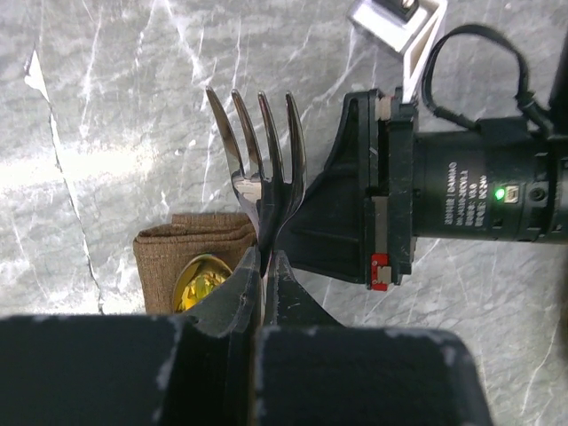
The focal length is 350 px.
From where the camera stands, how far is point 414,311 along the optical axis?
0.280 metres

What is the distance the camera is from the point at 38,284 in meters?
0.217

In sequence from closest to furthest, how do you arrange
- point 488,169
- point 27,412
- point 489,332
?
point 27,412, point 488,169, point 489,332

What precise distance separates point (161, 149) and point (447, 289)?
0.245 metres

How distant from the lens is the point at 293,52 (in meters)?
0.234

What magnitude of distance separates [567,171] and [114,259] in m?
0.246

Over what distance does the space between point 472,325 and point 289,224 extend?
0.199 metres

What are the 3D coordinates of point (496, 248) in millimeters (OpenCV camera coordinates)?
(180, 28, 291)

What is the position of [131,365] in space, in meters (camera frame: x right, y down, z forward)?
(-0.014, 0.013, 0.031)

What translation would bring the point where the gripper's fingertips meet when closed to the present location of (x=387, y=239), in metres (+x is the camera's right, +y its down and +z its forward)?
(0.057, -0.006, 0.020)

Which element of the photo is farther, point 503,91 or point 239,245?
point 503,91

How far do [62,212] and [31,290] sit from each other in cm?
5.3

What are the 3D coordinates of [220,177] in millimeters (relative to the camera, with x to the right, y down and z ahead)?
(-42, -25, 233)

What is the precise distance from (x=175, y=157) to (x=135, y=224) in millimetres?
50

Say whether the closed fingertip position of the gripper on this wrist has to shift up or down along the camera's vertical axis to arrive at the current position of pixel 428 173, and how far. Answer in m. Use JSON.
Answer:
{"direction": "up", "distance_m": 0.037}

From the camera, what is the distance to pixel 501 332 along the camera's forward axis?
0.995 ft

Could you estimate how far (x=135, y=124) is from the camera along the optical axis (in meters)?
0.218

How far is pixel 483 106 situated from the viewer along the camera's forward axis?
0.891 ft

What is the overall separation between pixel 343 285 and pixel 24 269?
213 mm

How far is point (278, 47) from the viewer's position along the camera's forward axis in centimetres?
23.2

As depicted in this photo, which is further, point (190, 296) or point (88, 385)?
point (190, 296)

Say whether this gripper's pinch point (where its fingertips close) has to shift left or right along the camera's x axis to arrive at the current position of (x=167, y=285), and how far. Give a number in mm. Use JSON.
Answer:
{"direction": "left", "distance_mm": 68}

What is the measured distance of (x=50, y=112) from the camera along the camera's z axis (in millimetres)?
207

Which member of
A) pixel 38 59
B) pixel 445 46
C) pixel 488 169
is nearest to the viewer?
pixel 488 169

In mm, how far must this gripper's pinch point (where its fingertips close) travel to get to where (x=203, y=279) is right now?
77

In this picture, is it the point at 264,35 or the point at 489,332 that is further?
the point at 489,332

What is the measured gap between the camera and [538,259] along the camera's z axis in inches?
11.89
